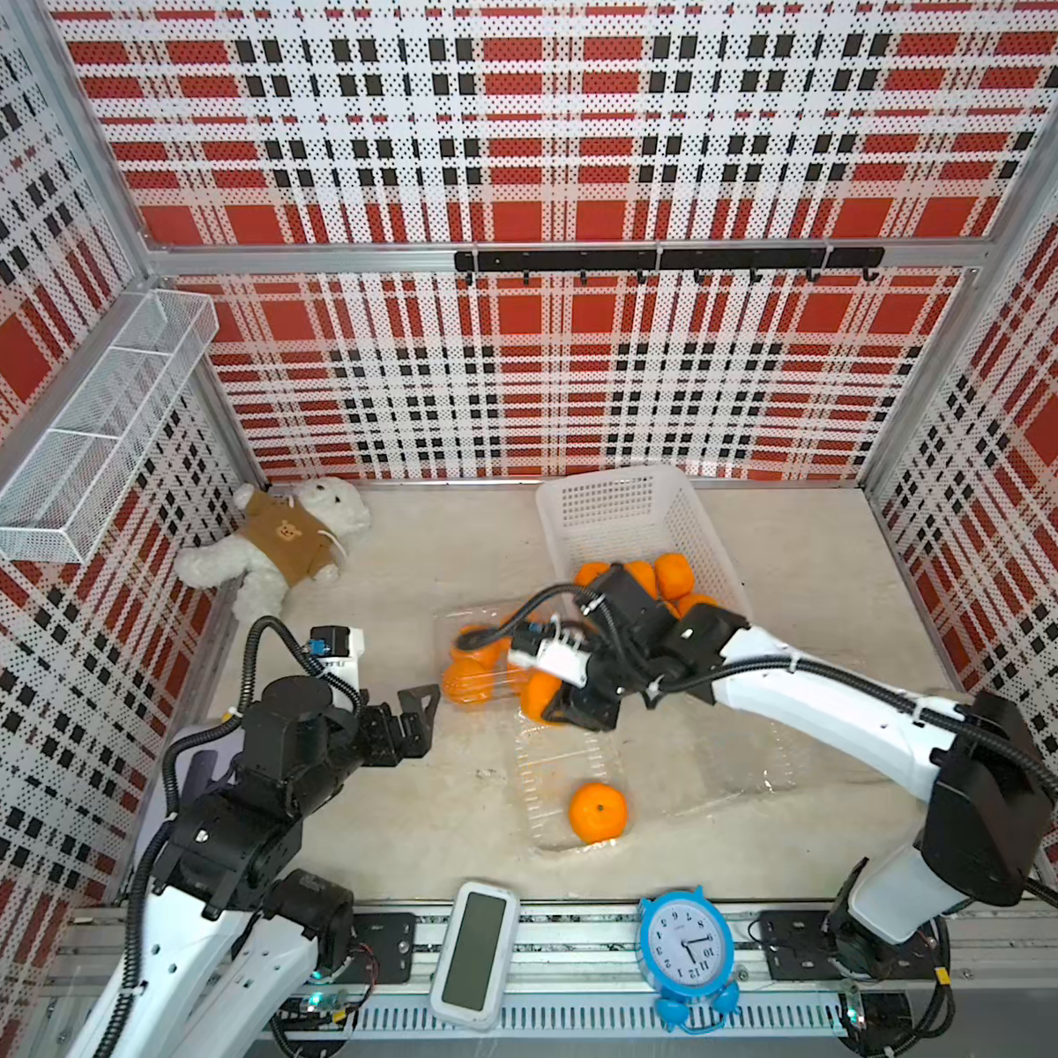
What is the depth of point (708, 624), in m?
0.59
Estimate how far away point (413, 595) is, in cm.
107.9
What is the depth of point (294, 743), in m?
0.52
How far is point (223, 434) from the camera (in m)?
1.13
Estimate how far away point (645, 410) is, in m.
1.18
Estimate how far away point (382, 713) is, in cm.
61.9
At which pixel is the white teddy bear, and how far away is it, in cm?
(280, 540), 105.2 cm
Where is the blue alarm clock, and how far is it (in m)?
(685, 942), 0.727 m
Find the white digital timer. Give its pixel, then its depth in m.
(480, 937), 0.719 m
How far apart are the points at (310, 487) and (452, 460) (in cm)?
28.7
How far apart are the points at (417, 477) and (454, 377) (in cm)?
25.7
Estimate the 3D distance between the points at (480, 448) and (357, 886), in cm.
76.4
